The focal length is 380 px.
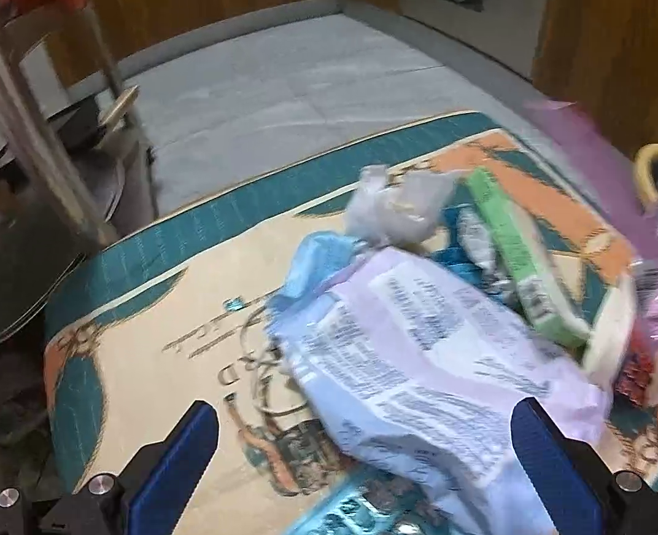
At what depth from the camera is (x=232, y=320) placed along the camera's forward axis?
0.864 feet

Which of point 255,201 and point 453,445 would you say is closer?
point 453,445

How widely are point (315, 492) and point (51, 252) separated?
37.6 cm

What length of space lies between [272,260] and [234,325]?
61 millimetres

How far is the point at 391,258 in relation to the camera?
23.4cm

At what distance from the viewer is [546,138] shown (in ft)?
2.47

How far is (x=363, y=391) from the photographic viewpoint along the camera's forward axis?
166 mm

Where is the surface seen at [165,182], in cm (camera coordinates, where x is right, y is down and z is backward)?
(-36.2, -19.2, -77.0)

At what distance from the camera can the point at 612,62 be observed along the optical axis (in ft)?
1.59

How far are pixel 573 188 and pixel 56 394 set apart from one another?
50.1 centimetres

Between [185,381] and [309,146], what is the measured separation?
25.17 inches

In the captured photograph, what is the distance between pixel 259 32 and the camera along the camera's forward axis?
135.9cm

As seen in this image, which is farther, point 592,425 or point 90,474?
point 90,474

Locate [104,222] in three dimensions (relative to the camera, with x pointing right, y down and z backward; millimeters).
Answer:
(-216, -47, -317)

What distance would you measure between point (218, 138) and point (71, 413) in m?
0.75

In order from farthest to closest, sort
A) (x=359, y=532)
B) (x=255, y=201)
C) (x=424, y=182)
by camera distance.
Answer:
(x=255, y=201) → (x=424, y=182) → (x=359, y=532)

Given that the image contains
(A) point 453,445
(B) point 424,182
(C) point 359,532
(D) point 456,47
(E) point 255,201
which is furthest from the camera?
(D) point 456,47

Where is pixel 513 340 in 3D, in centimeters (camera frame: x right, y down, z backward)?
(10.7, 4.1, -19.8)

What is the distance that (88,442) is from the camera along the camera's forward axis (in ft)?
0.70

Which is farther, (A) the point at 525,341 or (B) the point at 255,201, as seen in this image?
(B) the point at 255,201

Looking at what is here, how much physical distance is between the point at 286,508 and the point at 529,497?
0.13m

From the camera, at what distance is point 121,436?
0.704ft

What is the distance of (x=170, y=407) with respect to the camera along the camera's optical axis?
226 mm
